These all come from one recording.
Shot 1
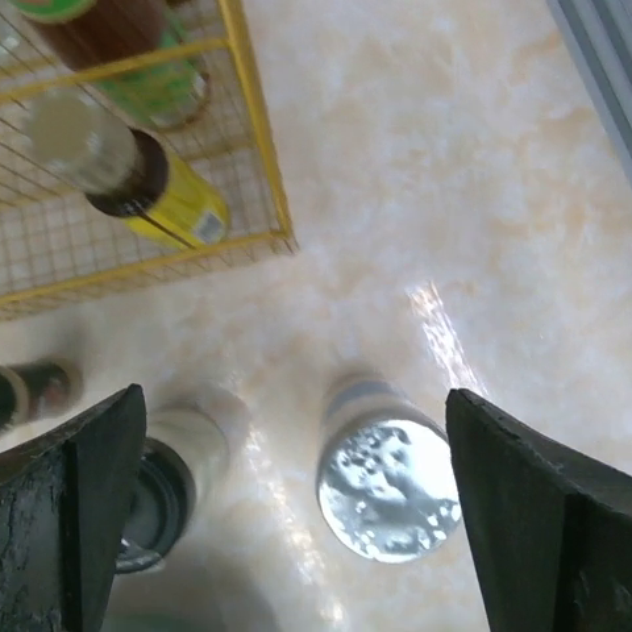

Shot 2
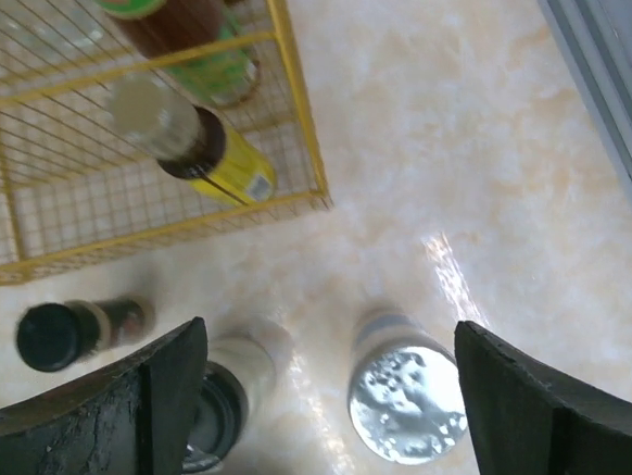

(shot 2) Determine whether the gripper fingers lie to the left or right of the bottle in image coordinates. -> right
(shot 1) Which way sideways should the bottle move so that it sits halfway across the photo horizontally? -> right
